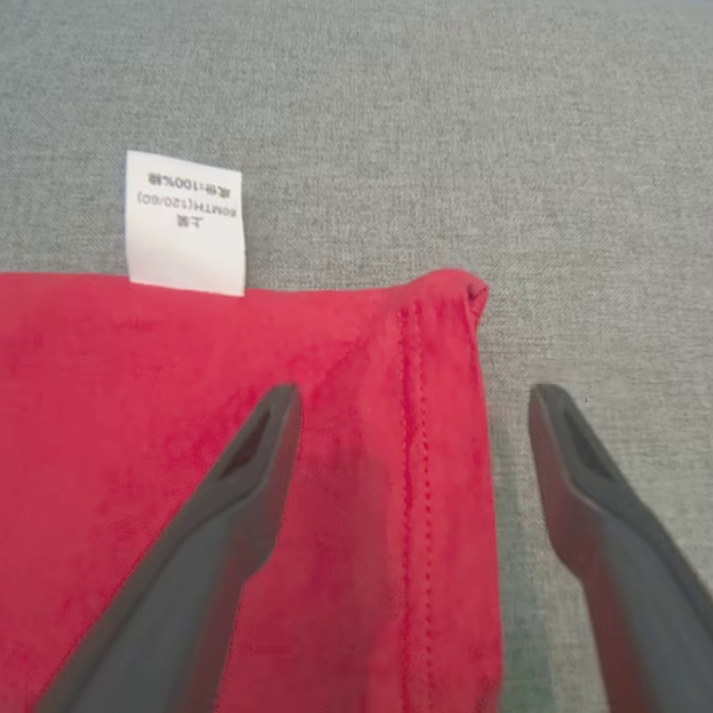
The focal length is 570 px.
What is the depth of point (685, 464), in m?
0.137
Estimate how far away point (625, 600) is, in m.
0.065
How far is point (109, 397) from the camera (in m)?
0.124
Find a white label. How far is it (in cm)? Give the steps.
Location: (181, 219)
Opposite edges: (185, 161), (185, 288)
Span in the image = 288 - 161 = 127 px
Actual span ≈ 2.9 cm
Depth = focal length × actual span / span in the image = 570 × 2.9 / 127 = 13.0 cm
